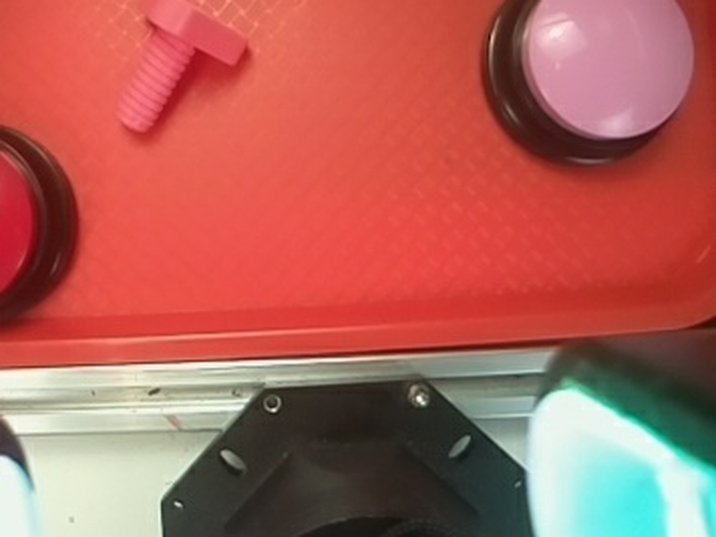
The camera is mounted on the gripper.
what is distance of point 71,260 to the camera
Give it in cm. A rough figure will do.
28
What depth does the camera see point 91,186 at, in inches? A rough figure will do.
11
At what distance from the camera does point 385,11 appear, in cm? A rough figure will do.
29
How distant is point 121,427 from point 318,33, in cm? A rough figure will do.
19
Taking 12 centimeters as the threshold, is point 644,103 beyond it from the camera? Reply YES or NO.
YES
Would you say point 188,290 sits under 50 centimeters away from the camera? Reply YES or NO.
YES
